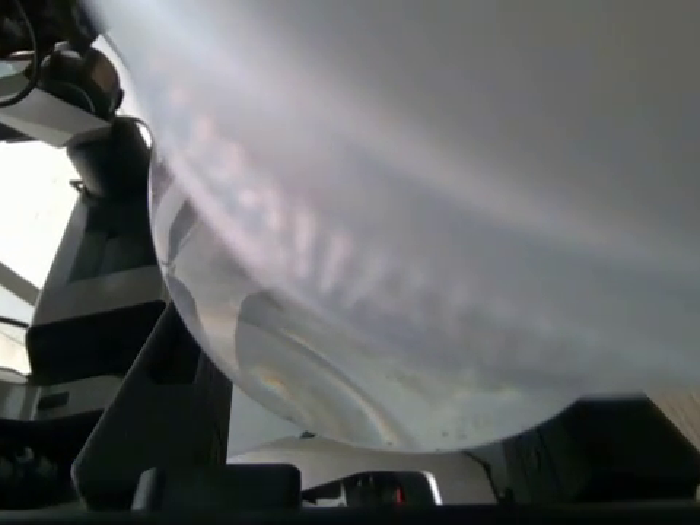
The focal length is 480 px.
**In terms of depth, which comes first from the camera: pixel (120, 228) or pixel (0, 213)?**
Pixel (120, 228).

**Say the depth of pixel (53, 435). Round it.**
14 in.

**nearer the camera? pixel (15, 471) or pixel (54, 296)**
Pixel (15, 471).

**dist pixel (53, 435) to pixel (0, 213)? Round it.**
70 in.

**Which has the larger distance to the camera, pixel (41, 465) or pixel (48, 76)?**
Pixel (48, 76).

**How far apart are pixel (54, 296) and pixel (15, 471) in real space, point to point? Round it.**
7 in.

